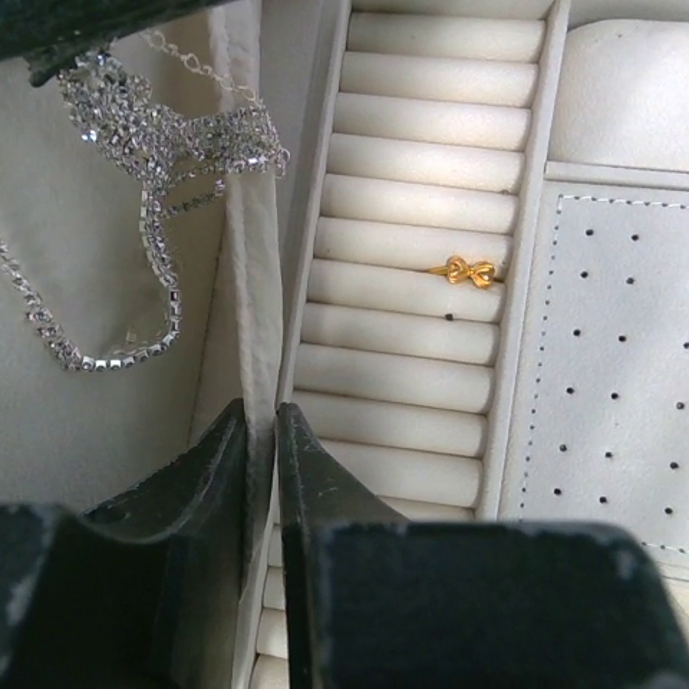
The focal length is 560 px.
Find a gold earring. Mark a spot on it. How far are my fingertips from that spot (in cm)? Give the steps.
Where the fingertips would meet: pixel (265, 415), depth ~ 14.9 cm
Gold earring: pixel (457, 272), depth ~ 16.5 cm
Forward = object depth - fingertip depth = 16.5 - 14.9 = 1.6 cm
Right of the fingertips ~ 5.6 cm
Down from the fingertips ~ -4.0 cm
Distance = sqrt(forward**2 + right**2 + down**2) = sqrt(1.6**2 + 5.6**2 + (-4.0)**2) = 7.1 cm
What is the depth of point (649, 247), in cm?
15.7
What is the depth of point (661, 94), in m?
0.158
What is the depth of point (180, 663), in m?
0.072
